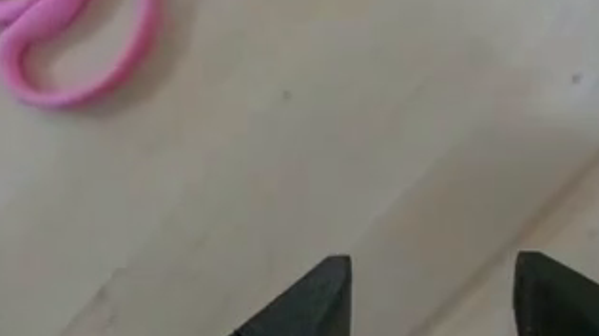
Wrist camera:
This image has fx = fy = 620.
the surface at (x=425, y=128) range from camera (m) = 0.16
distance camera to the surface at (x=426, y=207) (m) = 0.17
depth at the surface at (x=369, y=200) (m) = 0.17
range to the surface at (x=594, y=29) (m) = 0.15
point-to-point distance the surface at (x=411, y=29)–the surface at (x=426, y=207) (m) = 0.05
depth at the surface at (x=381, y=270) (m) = 0.17
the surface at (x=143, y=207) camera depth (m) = 0.18
